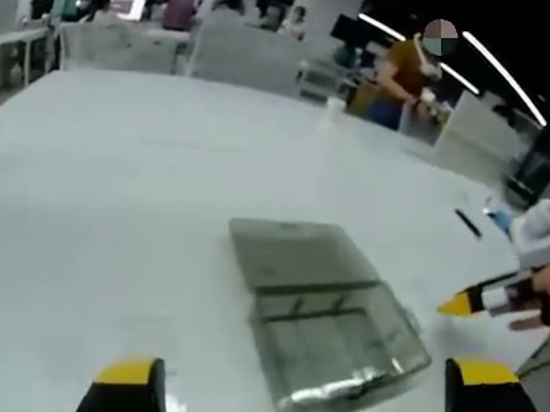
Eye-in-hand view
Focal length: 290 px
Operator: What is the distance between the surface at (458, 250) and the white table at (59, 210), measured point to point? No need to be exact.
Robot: 742 mm or so.
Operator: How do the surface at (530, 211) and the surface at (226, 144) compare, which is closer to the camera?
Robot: I'd say the surface at (530, 211).
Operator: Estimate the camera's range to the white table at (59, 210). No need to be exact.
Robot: Roughly 310 mm.
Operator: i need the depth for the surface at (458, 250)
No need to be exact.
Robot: It's about 548 mm away.
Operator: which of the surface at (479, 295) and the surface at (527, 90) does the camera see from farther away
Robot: The surface at (527, 90).
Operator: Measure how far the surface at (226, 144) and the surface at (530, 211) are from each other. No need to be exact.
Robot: Roughly 547 mm in a straight line.
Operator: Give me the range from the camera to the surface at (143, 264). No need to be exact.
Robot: 293 mm.
